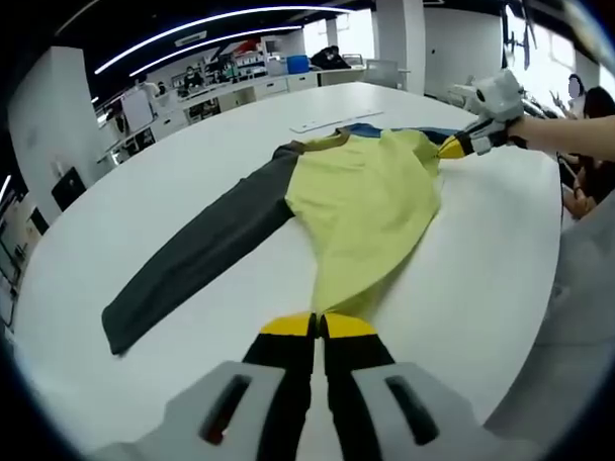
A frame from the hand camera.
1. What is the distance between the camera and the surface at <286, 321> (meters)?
0.097 m
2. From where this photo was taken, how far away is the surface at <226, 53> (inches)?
147.8 in
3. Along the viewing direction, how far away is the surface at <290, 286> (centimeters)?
19.7 cm
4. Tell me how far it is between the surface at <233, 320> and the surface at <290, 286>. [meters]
0.065 m
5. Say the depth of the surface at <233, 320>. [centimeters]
17.7 cm
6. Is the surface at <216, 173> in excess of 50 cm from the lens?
nope
